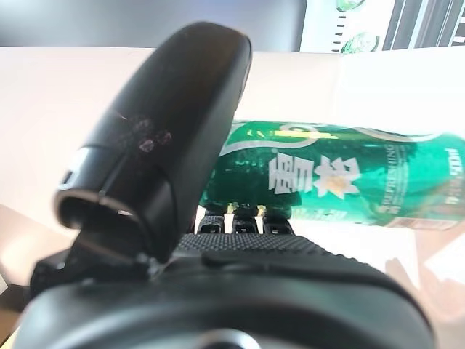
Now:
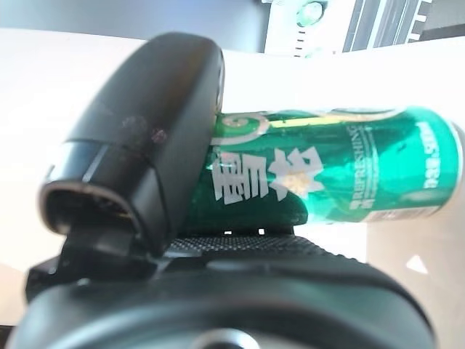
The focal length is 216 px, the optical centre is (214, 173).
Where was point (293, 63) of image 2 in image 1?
[331, 59]
